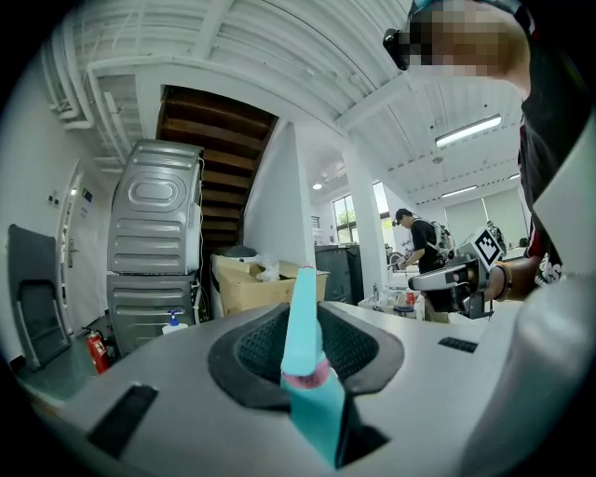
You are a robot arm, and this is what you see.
### Which one is more distant from the lens: the surface at (243, 198) or the surface at (272, 238)?
The surface at (243, 198)

### Which one is more distant from the lens: the surface at (399, 285) or the surface at (358, 195)?
The surface at (358, 195)

### Where along the depth axis is the surface at (246, 254), counting from the camera?
1.51 meters

### depth from camera for the surface at (208, 141)
1.24 meters

### What distance separates the surface at (217, 131) from the camera?
1.22 meters

